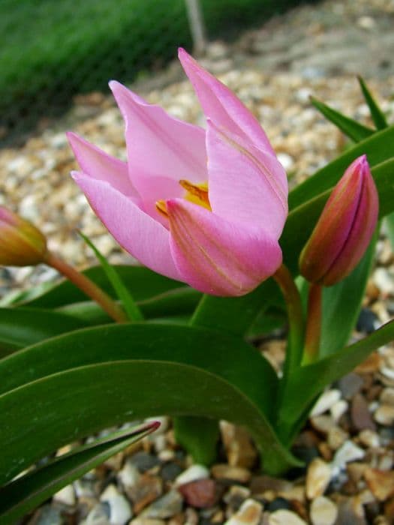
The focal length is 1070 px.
Q: Compare the white stone at column 247, row 514 with the small tulip bud at ground at column 343, row 227: which one is closer to the camera?
(A) the white stone (B) the small tulip bud at ground
A: (B)
Q: How far from the camera would you say the brown pebble at column 144, row 491 is?
(A) 726 mm (B) 153 mm (C) 334 mm (D) 71 mm
A: (C)
Q: open gripper how much for the small tulip bud at ground at column 343, row 227, in millimeters?
A: 13 mm.
Q: What does the small tulip bud at ground at column 343, row 227 measure lengthwise?
(A) 59 mm (B) 31 mm
A: (B)
Q: How far is the small tulip bud at ground at column 343, row 227 located from the white stone at column 247, row 514?
(A) 80 mm (B) 116 mm
A: (B)
